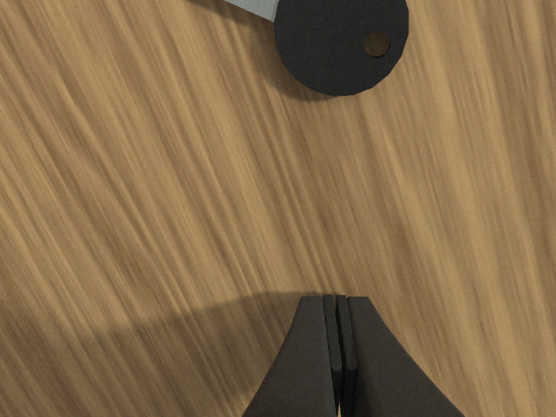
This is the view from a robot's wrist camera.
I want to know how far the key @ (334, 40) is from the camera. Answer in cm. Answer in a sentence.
By my estimate, the key @ (334, 40) is 8.0 cm from the camera.

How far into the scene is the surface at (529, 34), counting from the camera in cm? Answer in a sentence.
Along the camera's viewing axis, the surface at (529, 34) is 7.8 cm out.

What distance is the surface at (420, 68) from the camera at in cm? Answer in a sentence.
The camera is separated from the surface at (420, 68) by 8.2 cm.

